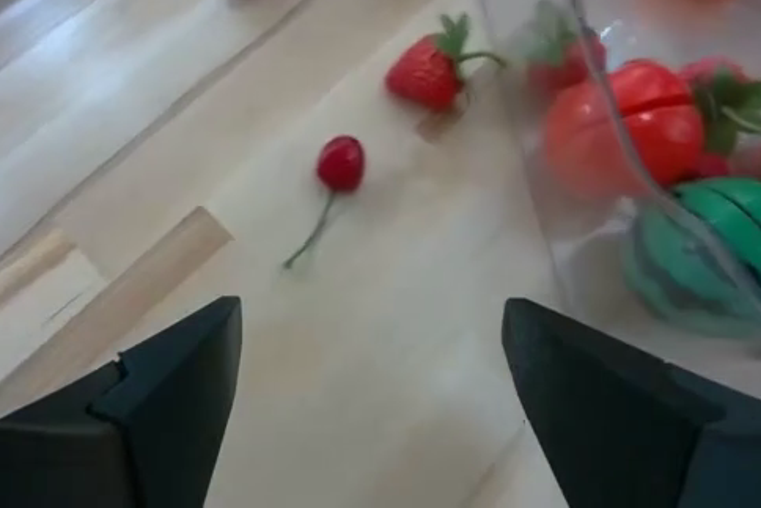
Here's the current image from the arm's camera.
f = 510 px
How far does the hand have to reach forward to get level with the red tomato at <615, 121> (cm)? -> approx. 8.9 cm
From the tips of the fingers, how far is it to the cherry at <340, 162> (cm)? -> approx. 11.9 cm
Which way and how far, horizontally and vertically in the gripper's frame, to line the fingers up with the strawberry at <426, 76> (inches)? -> 1.3 in to the right / 1.7 in up
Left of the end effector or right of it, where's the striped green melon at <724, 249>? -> right
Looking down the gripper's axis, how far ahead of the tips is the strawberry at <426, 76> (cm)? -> approx. 13.8 cm
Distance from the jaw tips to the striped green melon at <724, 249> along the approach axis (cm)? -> approx. 5.3 cm
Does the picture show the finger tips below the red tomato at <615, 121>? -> yes
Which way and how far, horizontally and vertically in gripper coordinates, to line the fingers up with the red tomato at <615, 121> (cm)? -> 9.3 cm to the right / 3.0 cm up
